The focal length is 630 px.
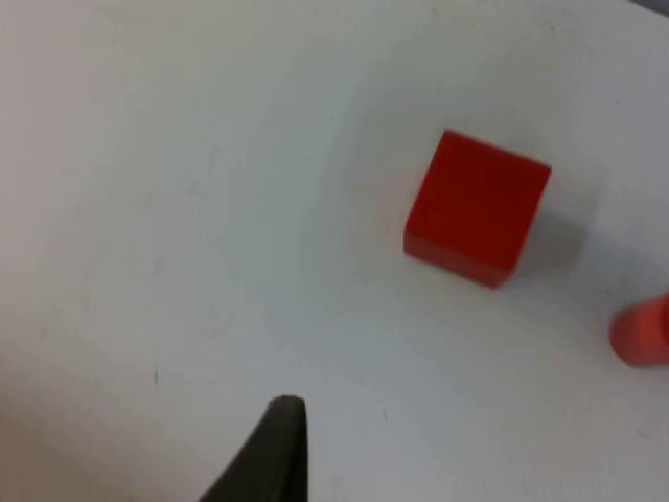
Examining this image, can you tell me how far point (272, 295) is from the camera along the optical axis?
1.053ft

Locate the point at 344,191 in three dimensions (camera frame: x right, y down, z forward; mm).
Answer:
(6, -40, 329)

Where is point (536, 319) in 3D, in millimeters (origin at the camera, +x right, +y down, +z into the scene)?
(97, 24, 305)

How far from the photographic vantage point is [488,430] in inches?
11.67

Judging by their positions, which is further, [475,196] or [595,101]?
[595,101]

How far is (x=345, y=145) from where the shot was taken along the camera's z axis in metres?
0.335

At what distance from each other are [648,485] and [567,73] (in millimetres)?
203

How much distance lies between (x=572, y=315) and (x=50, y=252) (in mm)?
266

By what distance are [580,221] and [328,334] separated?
0.135 metres

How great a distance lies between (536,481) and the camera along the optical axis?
11.40 inches

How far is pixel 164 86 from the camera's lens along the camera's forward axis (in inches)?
13.88

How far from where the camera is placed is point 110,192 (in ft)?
1.123

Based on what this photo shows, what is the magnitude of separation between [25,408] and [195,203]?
0.437 ft

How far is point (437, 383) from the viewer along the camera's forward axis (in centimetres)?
30.3

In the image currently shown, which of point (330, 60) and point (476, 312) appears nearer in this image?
point (476, 312)

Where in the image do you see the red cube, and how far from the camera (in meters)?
(477, 208), 0.262 meters

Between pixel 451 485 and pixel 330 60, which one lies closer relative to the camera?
pixel 451 485

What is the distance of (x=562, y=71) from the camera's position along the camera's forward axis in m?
0.332
